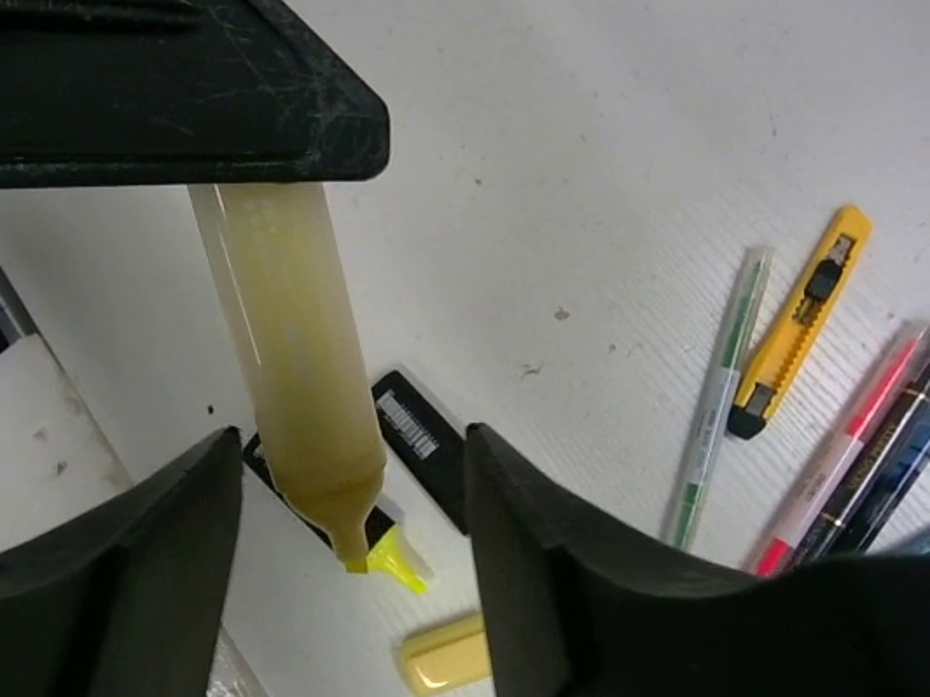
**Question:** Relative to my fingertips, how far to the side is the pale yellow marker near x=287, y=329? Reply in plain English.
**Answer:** From here, 1.1 cm to the left.

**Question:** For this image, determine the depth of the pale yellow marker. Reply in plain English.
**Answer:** Depth: 12.7 cm.

